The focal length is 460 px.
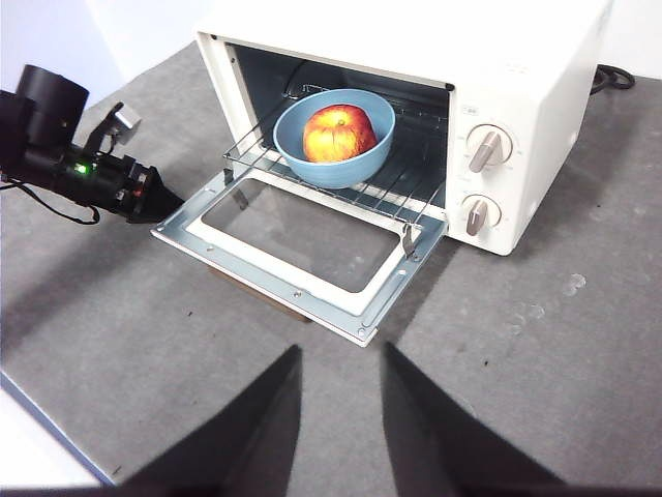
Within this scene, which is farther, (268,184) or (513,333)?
(268,184)

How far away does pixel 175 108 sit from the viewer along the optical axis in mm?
784

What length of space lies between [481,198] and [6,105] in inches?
17.09

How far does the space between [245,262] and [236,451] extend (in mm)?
421

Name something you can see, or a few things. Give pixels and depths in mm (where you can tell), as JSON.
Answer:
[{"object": "red apple", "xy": [339, 133], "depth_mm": 435}, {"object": "blue bowl", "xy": [328, 165], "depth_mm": 421}, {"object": "black cable", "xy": [615, 75]}]

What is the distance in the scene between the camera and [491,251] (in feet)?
1.524

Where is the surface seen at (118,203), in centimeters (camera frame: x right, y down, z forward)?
(-24.0, -4.7, 50.9)

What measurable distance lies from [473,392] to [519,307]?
0.334ft

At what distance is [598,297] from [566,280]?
0.105 feet

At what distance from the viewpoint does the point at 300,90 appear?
1.882 feet

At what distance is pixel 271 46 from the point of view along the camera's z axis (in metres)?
0.444

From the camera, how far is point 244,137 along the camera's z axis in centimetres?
55.8

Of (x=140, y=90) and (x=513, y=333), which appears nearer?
(x=513, y=333)

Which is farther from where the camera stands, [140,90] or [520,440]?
[140,90]

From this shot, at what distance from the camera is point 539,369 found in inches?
16.01

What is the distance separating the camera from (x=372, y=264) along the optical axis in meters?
0.511

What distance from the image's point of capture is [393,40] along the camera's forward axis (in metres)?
0.407

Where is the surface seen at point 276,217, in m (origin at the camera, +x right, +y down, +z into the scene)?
(-0.078, -0.036, 0.579)
